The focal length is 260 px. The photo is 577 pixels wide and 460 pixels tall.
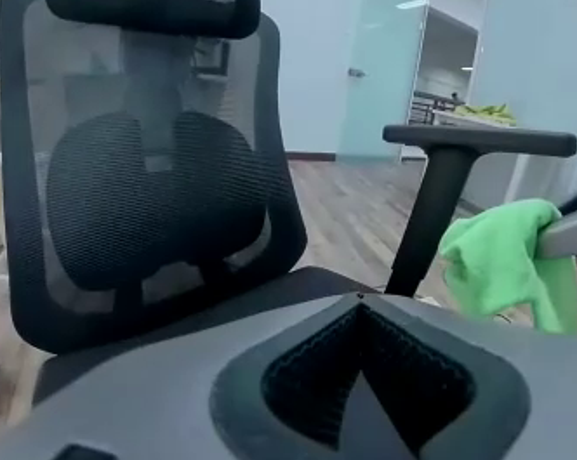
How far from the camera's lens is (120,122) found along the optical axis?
333 millimetres

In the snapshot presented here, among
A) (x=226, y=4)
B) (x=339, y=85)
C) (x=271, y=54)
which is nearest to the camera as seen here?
(x=226, y=4)

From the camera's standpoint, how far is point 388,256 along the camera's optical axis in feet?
4.24

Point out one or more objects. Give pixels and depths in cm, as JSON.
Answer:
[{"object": "cloth", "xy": [501, 259], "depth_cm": 14.6}]

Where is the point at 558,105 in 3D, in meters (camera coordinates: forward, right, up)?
(1.031, 1.793, 0.774)

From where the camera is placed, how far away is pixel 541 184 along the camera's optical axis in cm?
129.9

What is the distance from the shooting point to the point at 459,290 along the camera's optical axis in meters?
0.19

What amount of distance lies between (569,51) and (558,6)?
0.38 metres

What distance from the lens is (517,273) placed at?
0.14 m

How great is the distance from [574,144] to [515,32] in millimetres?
2244

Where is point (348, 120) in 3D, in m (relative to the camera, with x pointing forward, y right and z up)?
(2.520, 0.595, 1.136)

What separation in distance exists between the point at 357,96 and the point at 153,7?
2.48m

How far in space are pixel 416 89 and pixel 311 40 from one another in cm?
147.8

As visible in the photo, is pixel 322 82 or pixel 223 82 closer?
pixel 223 82

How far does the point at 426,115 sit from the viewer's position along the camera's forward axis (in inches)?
110.24

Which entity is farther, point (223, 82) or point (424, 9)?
point (424, 9)

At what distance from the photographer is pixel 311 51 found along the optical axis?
2098 millimetres

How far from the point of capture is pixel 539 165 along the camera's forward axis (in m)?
1.28
